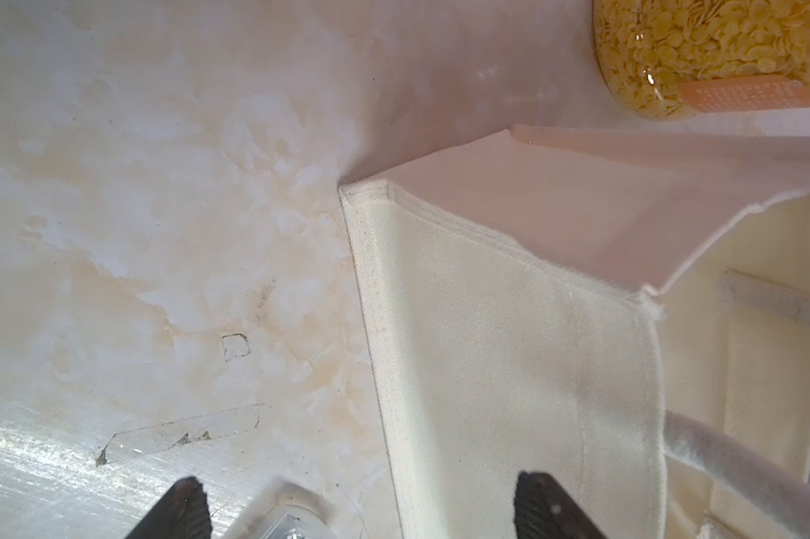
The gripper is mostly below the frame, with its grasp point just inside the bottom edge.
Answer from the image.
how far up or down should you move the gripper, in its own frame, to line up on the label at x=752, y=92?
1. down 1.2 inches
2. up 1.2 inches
2. up 1.2 inches
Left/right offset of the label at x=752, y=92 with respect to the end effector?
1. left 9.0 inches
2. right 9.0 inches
2. right 9.0 inches
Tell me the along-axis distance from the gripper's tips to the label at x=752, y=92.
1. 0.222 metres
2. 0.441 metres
1. 0.222 metres
